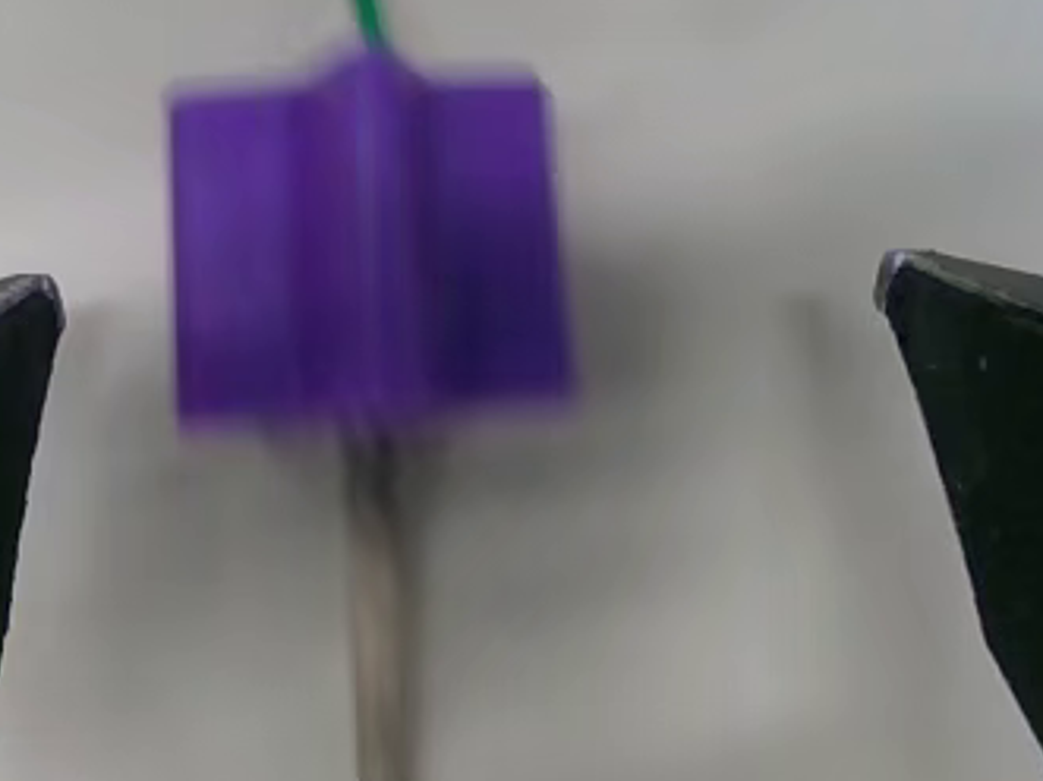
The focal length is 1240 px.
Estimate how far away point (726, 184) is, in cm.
11.7
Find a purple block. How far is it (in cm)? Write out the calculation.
Position in the image: (367, 222)
Edge pixels: (173, 248), (554, 237)
Size in the image = sqrt((554 - 173)^2 + (248 - 237)^2) = 381 px
Physical size ≈ 3.1 cm
Depth = focal length * physical size / size in the image = 1240 * 3.1 / 381 = 10.1 cm
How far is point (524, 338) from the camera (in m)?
0.098
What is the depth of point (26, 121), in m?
0.119
